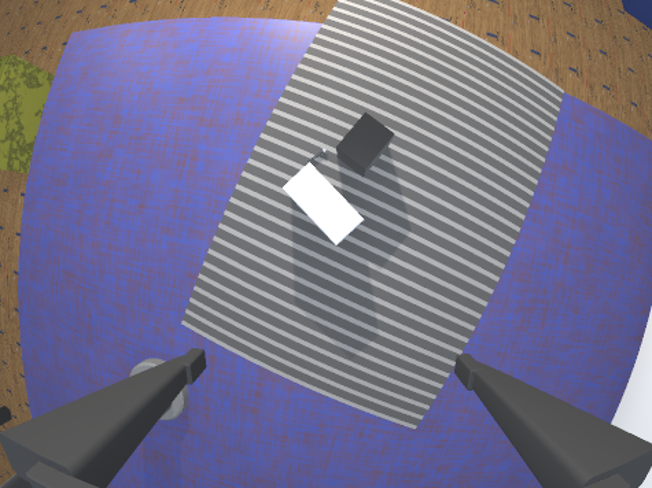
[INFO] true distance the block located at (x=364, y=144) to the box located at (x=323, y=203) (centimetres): 7
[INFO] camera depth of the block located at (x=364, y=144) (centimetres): 32
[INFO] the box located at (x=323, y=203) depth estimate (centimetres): 32
